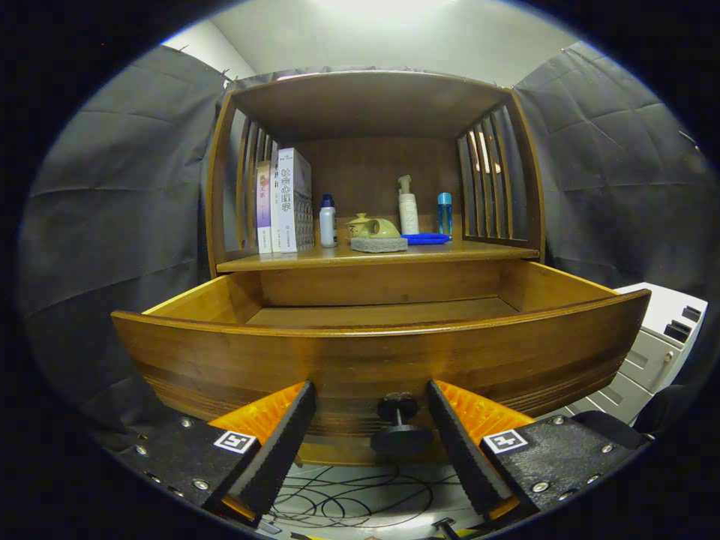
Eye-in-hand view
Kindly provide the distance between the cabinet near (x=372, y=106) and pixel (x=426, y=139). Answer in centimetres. 25.0
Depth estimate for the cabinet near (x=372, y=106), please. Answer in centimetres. 41.2
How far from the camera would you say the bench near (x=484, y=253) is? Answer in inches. 13.0
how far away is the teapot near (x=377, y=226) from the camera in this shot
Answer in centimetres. 39.8
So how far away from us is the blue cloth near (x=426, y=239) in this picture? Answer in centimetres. 49.9
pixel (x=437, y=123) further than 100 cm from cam No.
